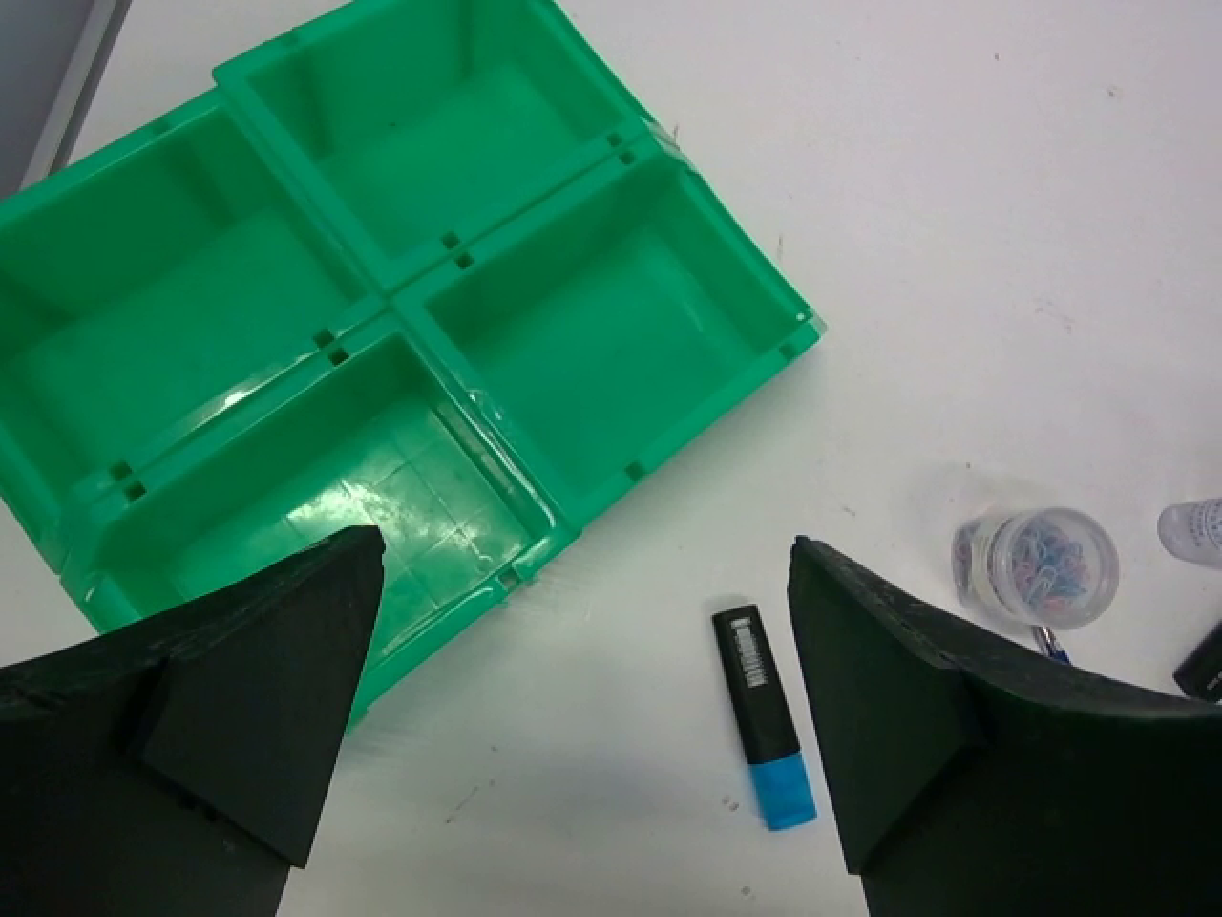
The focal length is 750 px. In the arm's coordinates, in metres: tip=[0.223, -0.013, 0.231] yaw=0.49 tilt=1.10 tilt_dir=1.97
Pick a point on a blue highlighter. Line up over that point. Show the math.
Blue highlighter: pixel (757, 696)
Where the gripper would land: (522, 595)
Offset right in the picture ≈ 0.112 m
Offset up in the picture ≈ -0.047 m
Picture right, in the arm's axes = (cos(yaw), sin(yaw)) = (cos(0.49), sin(0.49)) = (0.882, 0.471)
Picture up, in the arm's axes = (-sin(yaw), cos(yaw)) = (-0.471, 0.882)
Move = offset right × picture right + offset up × picture up = 0.112 × (0.882, 0.471) + (-0.047) × (-0.471, 0.882) = (0.121, 0.011) m
Goal = tip + move = (0.223, -0.013) + (0.121, 0.011) = (0.344, -0.002) m
Length of the move = √(0.121² + 0.011²) = 0.121 m
Lined up before the move (within 0.02 m)? 0.121 ≥ 0.02, so no
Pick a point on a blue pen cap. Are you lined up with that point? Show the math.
Blue pen cap: pixel (783, 788)
Where the gripper would land: (522, 595)
Offset right in the picture ≈ 0.124 m
Offset up in the picture ≈ -0.089 m
Picture right, in the arm's axes = (cos(yaw), sin(yaw)) = (cos(0.49), sin(0.49)) = (0.882, 0.471)
Picture up, in the arm's axes = (-sin(yaw), cos(yaw)) = (-0.471, 0.882)
Move = offset right × picture right + offset up × picture up = 0.124 × (0.882, 0.471) + (-0.089) × (-0.471, 0.882) = (0.151, -0.020) m
Goal = tip + move = (0.223, -0.013) + (0.151, -0.020) = (0.374, -0.033) m
Length of the move = √(0.151² + (-0.020)²) = 0.152 m
Lined up (within 0.02 m)? 0.152 ≥ 0.02, so no
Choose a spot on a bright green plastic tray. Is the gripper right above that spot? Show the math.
Bright green plastic tray: pixel (409, 285)
Where the gripper would land: (522, 595)
Offset right in the picture ≈ -0.053 m
Offset up in the picture ≈ 0.117 m
Picture right, in the arm's axes = (cos(yaw), sin(yaw)) = (cos(0.49), sin(0.49)) = (0.882, 0.471)
Picture up, in the arm's axes = (-sin(yaw), cos(yaw)) = (-0.471, 0.882)
Move = offset right × picture right + offset up × picture up = -0.053 × (0.882, 0.471) + 0.117 × (-0.471, 0.882) = (-0.102, 0.078) m
Goal = tip + move = (0.223, -0.013) + (-0.102, 0.078) = (0.121, 0.065) m
Length of the move = √((-0.102)² + 0.078²) = 0.128 m
Lined up (within 0.02 m)? 0.128 ≥ 0.02, so no
